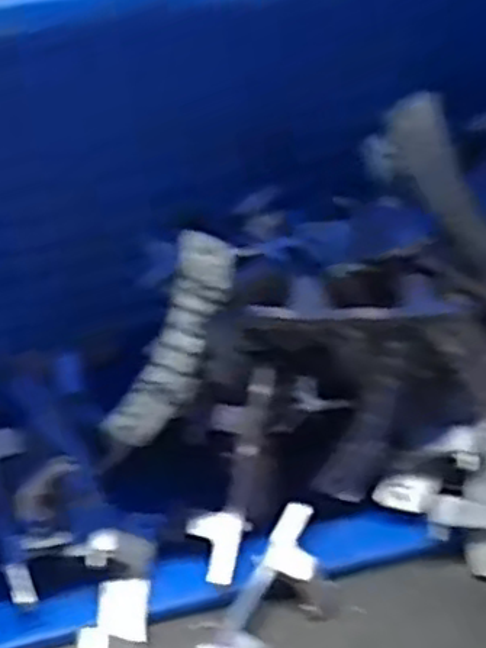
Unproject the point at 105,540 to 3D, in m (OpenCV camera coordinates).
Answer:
(-0.087, 0.138, 0.562)

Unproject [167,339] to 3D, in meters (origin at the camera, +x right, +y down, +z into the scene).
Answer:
(-0.052, 0.013, 0.621)

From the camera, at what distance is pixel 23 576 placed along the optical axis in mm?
552

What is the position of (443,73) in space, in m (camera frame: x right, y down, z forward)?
(0.136, -0.169, 0.715)

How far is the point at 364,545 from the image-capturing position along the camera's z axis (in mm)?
616

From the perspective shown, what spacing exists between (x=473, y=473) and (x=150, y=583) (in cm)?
22.7

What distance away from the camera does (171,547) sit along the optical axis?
1.959ft

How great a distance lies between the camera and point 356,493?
63.4cm

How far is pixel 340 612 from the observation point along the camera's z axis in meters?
0.603

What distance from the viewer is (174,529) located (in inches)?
23.68

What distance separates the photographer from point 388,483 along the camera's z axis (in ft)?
2.092

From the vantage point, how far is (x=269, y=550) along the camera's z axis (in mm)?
596

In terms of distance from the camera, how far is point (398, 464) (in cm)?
63.9
